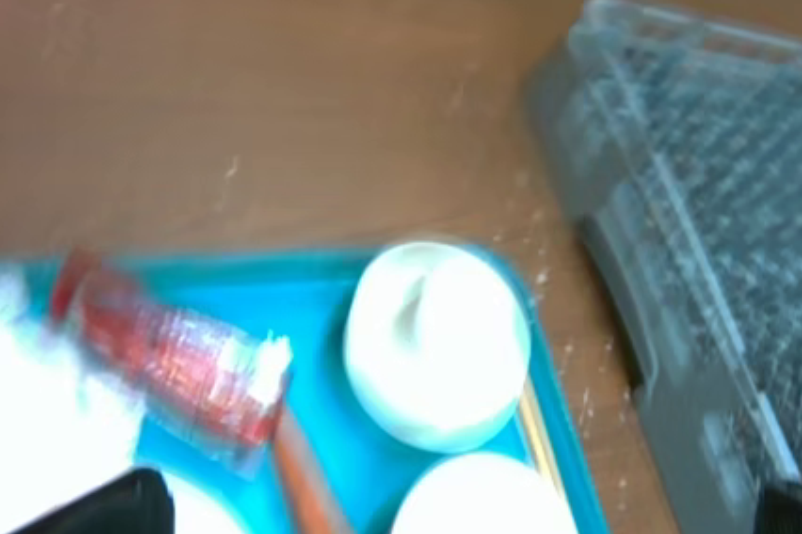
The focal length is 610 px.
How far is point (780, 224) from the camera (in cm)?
67.4
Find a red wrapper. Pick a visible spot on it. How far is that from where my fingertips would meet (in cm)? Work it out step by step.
Where the fingertips would meet: at (459, 500), depth ≈ 9.5 cm
Red wrapper: at (209, 373), depth ≈ 33.9 cm
Ahead = object depth − fingertip depth = 33.9 − 9.5 = 24.4 cm
Right of the fingertips ≈ -14.1 cm
Down from the fingertips ≈ 1.6 cm
Straight-line distance = √(ahead² + right² + down²) = √(24.4² + (-14.1)² + 1.6²) = 28.2 cm
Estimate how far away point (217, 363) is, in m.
0.344
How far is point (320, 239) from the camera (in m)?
0.425
